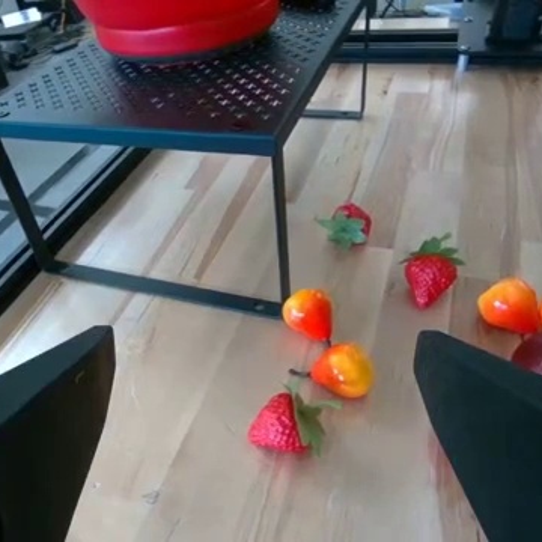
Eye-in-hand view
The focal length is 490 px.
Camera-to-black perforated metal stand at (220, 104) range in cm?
29.0 cm
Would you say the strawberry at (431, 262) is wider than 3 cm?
Yes
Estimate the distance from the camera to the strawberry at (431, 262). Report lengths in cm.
32.3 cm
